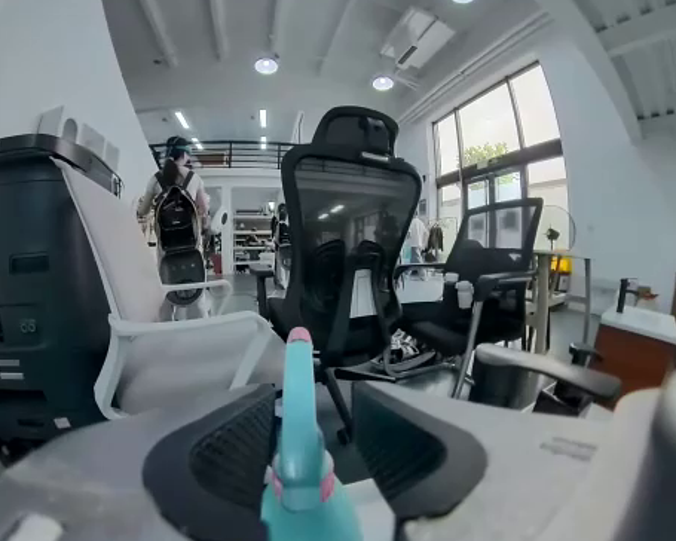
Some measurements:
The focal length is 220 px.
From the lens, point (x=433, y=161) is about 17 feet away.
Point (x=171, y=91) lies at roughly 12 feet from the camera.
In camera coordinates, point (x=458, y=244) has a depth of 4 feet.
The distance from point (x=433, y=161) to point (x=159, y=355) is 20 feet.
